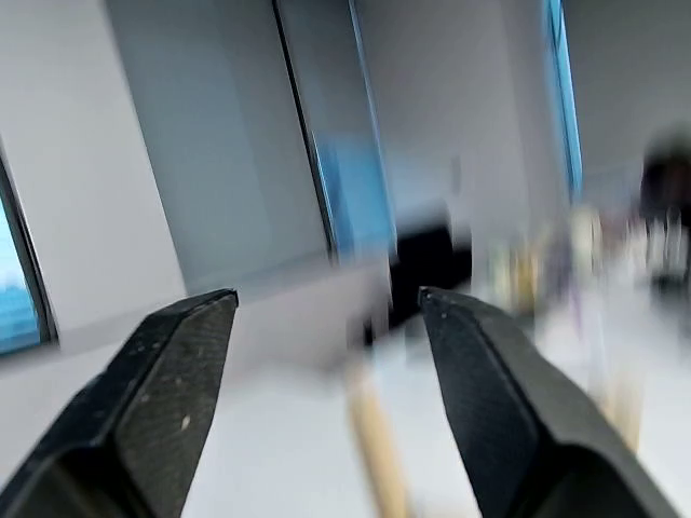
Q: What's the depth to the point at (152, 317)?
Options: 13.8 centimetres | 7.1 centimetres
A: 7.1 centimetres
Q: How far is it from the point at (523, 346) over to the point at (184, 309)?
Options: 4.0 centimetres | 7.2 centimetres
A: 7.2 centimetres
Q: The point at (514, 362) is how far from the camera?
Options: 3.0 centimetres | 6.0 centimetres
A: 6.0 centimetres
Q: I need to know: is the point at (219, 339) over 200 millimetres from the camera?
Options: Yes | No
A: No
